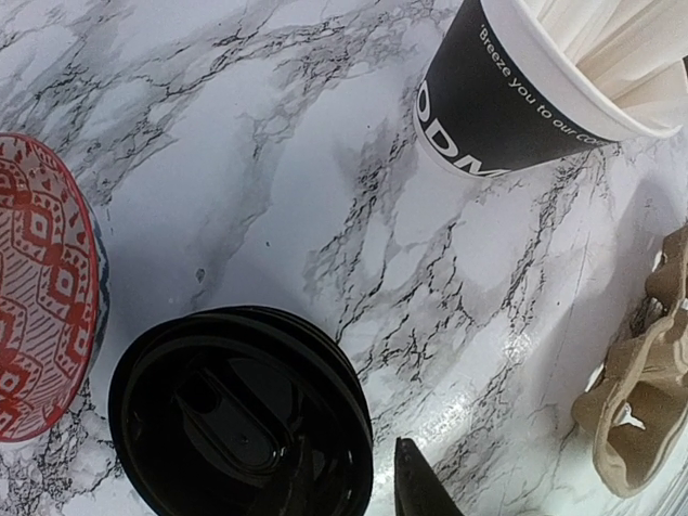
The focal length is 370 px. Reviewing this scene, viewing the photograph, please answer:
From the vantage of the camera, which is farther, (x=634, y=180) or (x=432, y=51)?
(x=634, y=180)

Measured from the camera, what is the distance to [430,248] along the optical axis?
0.175 metres

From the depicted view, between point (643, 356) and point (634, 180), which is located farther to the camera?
point (634, 180)

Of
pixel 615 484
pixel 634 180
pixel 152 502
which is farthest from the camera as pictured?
pixel 634 180

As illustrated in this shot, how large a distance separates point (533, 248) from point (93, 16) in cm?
29.4

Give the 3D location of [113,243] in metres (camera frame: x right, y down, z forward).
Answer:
(-0.109, -0.007, 0.150)

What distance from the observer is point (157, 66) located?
0.157 meters

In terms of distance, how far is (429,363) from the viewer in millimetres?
171

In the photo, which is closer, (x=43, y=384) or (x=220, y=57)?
(x=43, y=384)

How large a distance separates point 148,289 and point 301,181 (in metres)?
0.087

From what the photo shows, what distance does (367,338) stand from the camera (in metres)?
0.167

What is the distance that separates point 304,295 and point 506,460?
0.151 metres

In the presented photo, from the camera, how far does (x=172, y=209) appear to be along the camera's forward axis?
0.511 ft

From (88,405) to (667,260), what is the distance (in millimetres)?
383

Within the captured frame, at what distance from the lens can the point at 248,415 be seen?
0.122m

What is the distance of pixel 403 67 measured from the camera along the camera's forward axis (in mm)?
180

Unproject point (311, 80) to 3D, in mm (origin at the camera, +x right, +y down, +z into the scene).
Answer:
(-17, -90, 170)

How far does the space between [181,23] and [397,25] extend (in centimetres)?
12.2

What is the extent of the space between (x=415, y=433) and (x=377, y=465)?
0.026 meters

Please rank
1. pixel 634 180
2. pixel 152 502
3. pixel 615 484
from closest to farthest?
pixel 152 502
pixel 615 484
pixel 634 180

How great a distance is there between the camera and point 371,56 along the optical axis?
17.7 cm

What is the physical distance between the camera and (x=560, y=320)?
18.7 centimetres

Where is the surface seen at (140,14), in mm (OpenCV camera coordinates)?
(-118, -140, 157)
